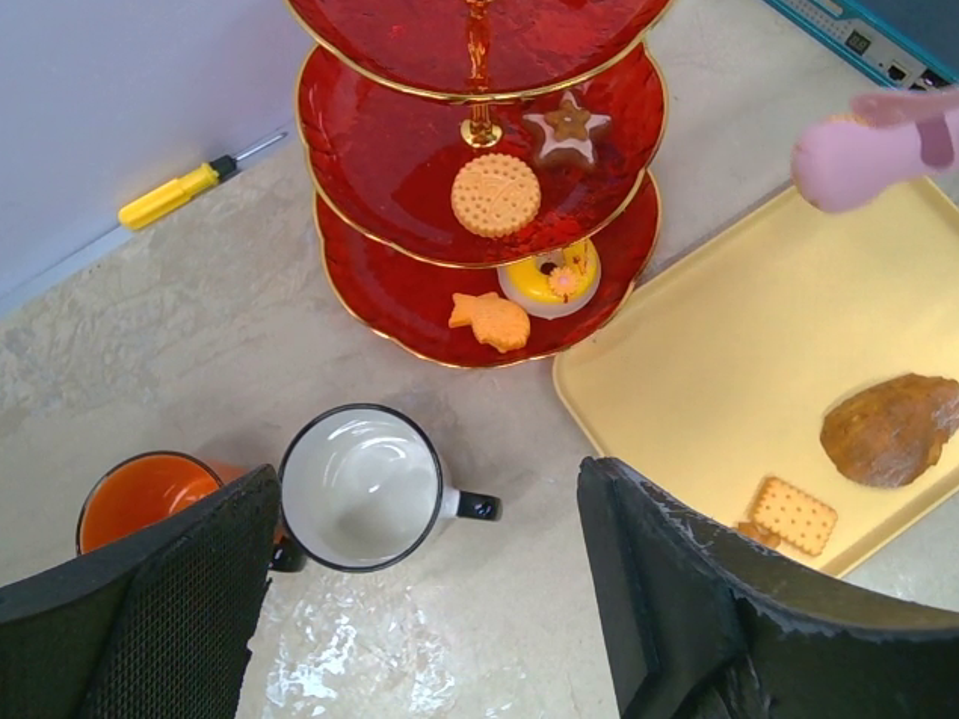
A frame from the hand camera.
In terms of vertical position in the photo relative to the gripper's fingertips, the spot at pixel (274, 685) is further down.
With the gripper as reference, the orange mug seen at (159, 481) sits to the left.
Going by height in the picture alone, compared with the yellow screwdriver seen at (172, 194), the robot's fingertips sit lower.
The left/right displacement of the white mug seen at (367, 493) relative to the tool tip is 2.5 inches left.
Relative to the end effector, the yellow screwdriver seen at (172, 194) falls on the left.
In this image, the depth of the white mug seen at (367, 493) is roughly 17.0 inches.
